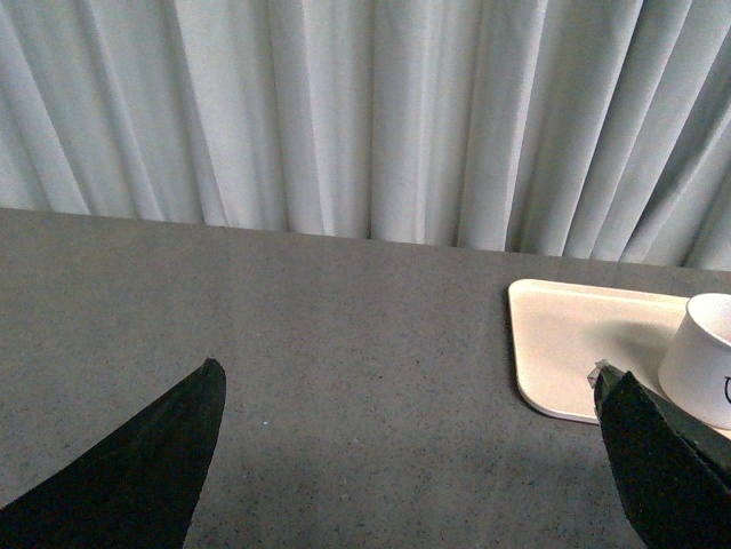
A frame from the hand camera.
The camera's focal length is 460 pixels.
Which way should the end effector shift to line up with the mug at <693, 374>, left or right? right
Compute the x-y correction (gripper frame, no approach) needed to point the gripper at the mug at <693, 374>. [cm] right: 26.4, down: 18.5
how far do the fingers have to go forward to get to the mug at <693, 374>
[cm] 20.8
